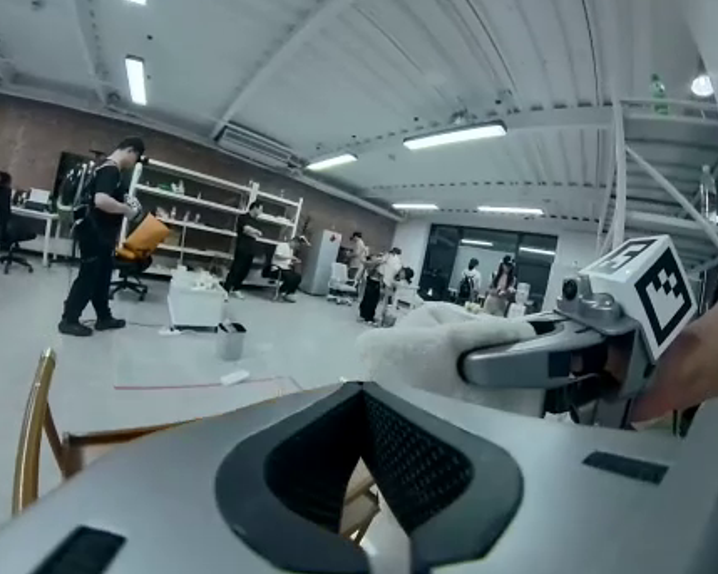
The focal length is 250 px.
Q1. how much behind point (x=166, y=216) is point (x=362, y=166)
In m, please. Reply in plain English.
A1. Relative to point (x=166, y=216), point (x=362, y=166) is further back by 1.12 m.

Q2. Verify: point (x=432, y=87) has smaller depth from the camera than point (x=353, y=225). Yes or no?
A2. Yes.

Q3. Does point (x=446, y=148) appear closer to the camera than point (x=437, y=360) in this picture? Yes or no?
A3. No.

